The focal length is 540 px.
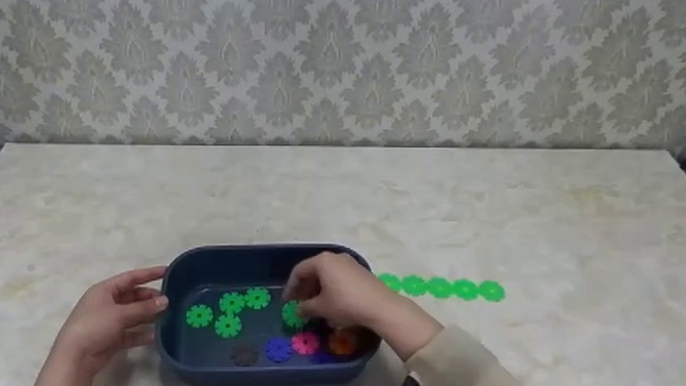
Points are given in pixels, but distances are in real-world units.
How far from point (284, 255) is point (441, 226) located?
234 millimetres

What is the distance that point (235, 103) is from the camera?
834 mm

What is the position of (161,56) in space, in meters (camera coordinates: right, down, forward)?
(-0.266, -0.200, 0.766)

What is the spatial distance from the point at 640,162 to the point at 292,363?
0.676 metres

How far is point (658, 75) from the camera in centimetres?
86.6

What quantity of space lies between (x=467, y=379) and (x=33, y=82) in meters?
0.729

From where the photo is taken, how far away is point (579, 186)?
0.881 meters

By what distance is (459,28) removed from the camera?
2.547ft

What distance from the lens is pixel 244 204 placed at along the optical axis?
78.4cm

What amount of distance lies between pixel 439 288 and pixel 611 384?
209 millimetres

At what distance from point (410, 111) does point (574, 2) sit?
261mm

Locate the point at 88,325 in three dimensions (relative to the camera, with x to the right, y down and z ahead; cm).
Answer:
(-24.6, 12.9, 49.9)

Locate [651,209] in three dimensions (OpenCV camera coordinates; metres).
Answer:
(0.452, 0.024, 0.859)

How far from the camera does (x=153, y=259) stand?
0.707 m

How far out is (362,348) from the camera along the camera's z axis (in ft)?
2.092

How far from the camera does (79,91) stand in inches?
31.38

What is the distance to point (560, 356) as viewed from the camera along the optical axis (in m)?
0.664
